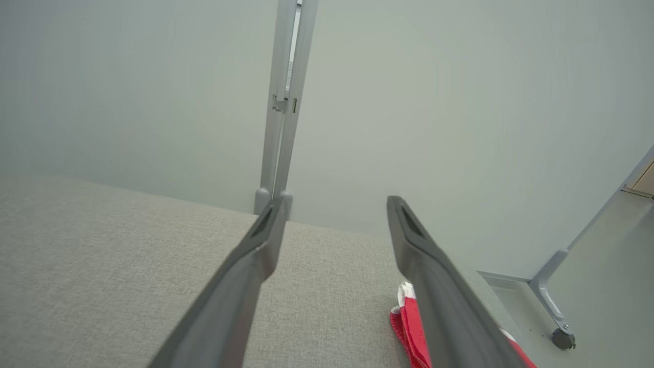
camera-to-spot at pixel 279,348 distance ... 9 in
the spot at pixel 352,76 behind the spot at pixel 91,185 (depth) ... 8 in
the spot at pixel 56,128 distance to camera ... 25 in
estimated depth of the spot at pixel 208,135 ... 25 in
sensor-to-spot at pixel 195,43 distance ... 22 in
measured depth of the spot at pixel 142,19 ... 21 in
